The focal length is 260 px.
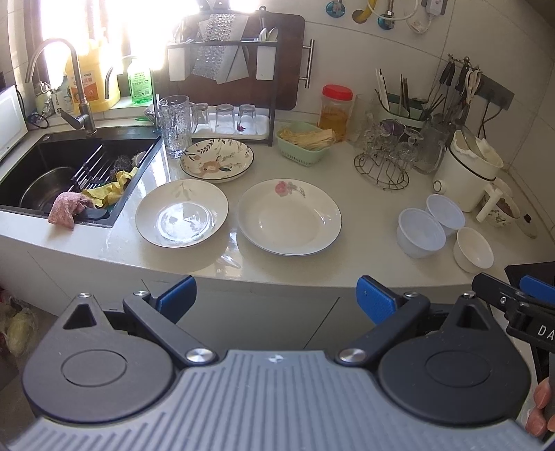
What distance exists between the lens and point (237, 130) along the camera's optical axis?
2.390ft

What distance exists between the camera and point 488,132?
773mm

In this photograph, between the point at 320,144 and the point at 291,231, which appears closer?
the point at 291,231

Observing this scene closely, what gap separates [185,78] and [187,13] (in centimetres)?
18.1

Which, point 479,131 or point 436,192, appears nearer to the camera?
point 436,192

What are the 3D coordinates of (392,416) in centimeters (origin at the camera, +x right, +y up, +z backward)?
(2.4, -4.0, -3.7)

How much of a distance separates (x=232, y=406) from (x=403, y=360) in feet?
0.141

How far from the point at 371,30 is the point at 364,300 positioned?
0.796m

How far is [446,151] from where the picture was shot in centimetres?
61.0

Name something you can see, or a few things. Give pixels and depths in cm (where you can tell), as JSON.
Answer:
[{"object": "rose plate", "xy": [290, 218], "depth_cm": 52.9}, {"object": "floral-pattern plate", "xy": [217, 160], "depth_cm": 64.4}, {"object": "pale countertop", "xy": [364, 222], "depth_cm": 54.7}, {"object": "sink", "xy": [42, 163]}, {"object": "tall glass mug", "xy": [176, 125]}]

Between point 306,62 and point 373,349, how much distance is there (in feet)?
2.532

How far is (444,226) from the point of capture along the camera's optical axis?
509 mm

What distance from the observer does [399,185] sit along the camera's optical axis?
2.167 ft

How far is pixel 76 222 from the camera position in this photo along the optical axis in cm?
46.3

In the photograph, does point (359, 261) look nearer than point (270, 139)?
Yes

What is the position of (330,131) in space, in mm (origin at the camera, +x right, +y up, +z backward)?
(135, 220, -628)

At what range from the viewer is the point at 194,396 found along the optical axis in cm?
4.4

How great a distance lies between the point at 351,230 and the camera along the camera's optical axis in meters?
0.527
